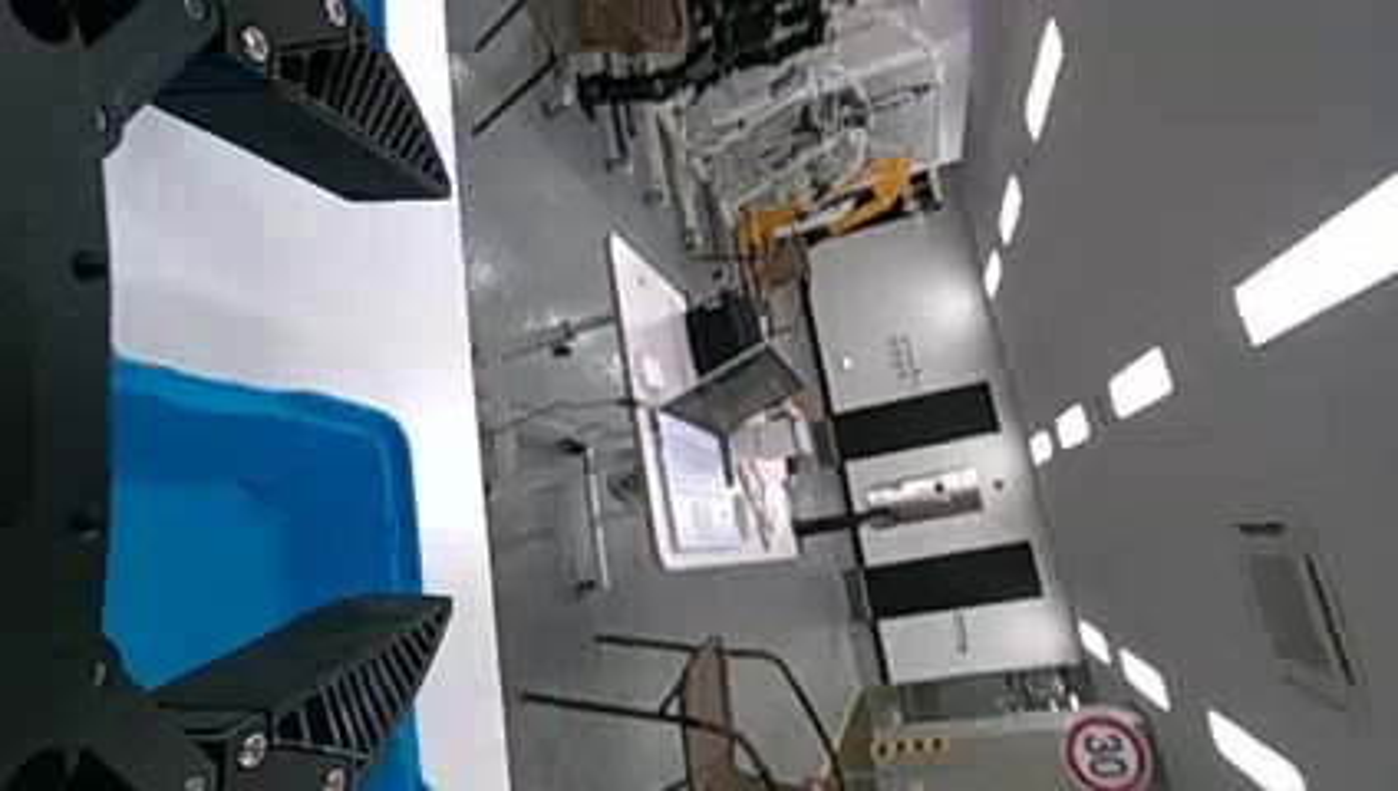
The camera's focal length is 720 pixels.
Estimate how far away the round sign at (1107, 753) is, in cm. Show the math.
Physical span: about 45.1 cm
Edges: (1066, 753), (1149, 753)
Span in pixels = 1149 - 1066 = 83 px
Distance = focal length * physical span / span in pixels = 720 * 45.1 / 83 = 391.2 cm
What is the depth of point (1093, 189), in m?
4.99
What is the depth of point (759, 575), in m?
4.74
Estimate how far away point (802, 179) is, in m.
5.45
